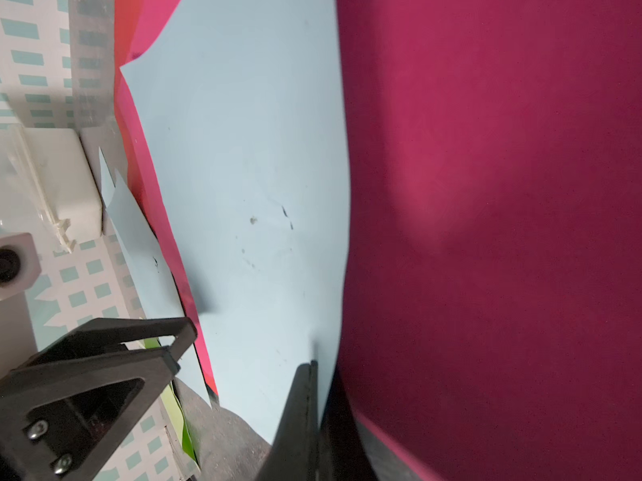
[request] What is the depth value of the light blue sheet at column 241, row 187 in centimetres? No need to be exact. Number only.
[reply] 10
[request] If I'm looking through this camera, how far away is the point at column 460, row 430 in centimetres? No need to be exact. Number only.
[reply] 7
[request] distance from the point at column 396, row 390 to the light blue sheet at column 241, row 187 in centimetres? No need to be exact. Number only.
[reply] 8
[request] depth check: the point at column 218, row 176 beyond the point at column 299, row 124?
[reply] Yes
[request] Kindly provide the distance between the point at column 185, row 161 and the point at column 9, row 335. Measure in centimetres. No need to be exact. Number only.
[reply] 15
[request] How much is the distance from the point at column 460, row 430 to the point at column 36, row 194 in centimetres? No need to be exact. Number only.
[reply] 59
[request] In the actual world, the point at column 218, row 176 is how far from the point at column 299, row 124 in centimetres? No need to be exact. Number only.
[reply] 5
